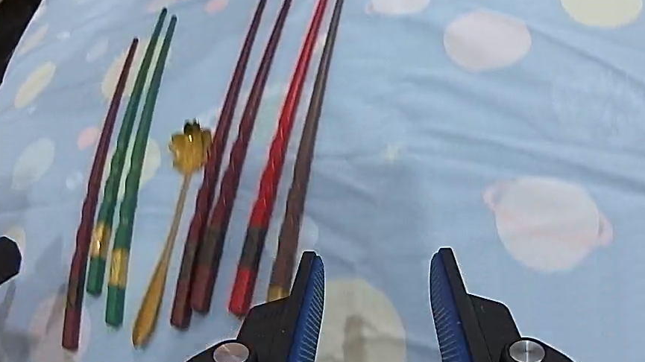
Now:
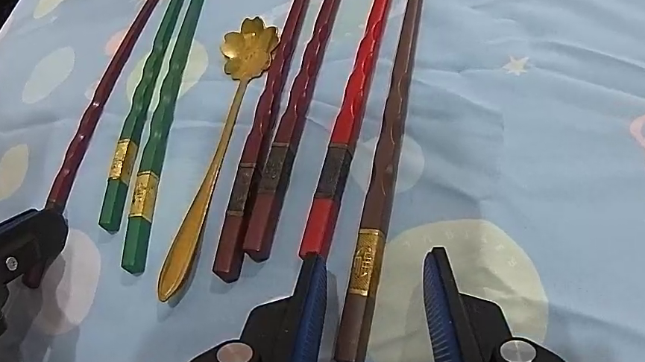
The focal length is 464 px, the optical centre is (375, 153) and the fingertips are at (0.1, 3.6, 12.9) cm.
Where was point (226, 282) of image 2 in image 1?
[180, 331]
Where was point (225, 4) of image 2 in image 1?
[172, 105]
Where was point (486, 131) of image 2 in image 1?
[364, 210]
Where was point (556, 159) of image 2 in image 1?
[419, 229]
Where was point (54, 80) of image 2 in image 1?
[38, 169]
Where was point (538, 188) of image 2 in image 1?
[404, 253]
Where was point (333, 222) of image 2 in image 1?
[251, 287]
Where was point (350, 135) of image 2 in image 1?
[263, 217]
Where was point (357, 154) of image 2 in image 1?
[269, 232]
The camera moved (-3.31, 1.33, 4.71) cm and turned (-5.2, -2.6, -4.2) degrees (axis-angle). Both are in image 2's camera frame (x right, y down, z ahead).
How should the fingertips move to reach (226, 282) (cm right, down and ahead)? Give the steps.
In image 1: (180, 331)
Lens distortion: too large to triangulate
Depth by eye ≈ 13.8 cm
Right of the camera ≈ -4.8 cm
Down from the camera ≈ 4.1 cm
Offset = (right, down, depth) - fingertips = (-4.8, 4.1, 13.8) - (0.1, 3.6, 12.9) = (-4.9, 0.5, 0.9) cm
Would the fingertips close on that exact spot? maybe
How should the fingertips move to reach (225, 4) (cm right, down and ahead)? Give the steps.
In image 1: (172, 105)
Lens distortion: too large to triangulate
Depth by eye ≈ 21.9 cm
Right of the camera ≈ -7.7 cm
Down from the camera ≈ -7.6 cm
Offset = (right, down, depth) - fingertips = (-7.7, -7.6, 21.9) - (0.1, 3.6, 12.9) = (-7.8, -11.2, 9.0) cm
Would the fingertips close on that exact spot? no
